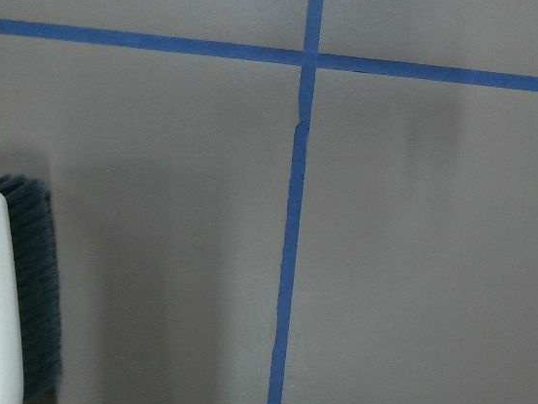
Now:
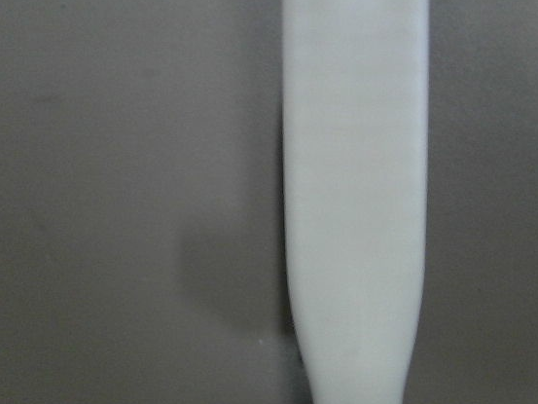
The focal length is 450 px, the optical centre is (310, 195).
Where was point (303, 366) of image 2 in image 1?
out of view
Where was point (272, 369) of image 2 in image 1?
out of view
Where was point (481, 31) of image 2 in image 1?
[76, 213]
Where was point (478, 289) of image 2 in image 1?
[85, 366]
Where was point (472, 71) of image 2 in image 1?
[72, 237]
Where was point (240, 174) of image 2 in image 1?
out of view
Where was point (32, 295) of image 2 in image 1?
out of view
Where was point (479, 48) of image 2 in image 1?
[75, 223]
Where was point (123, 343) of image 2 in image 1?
out of view
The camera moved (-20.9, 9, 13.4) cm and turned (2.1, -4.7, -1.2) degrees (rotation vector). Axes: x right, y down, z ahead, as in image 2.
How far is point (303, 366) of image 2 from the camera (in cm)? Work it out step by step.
In image 1: out of view, so can't triangulate
Depth ≈ 19.9 cm
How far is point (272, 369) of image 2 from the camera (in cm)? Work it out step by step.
In image 1: out of view, so can't triangulate
Depth ≈ 20.0 cm
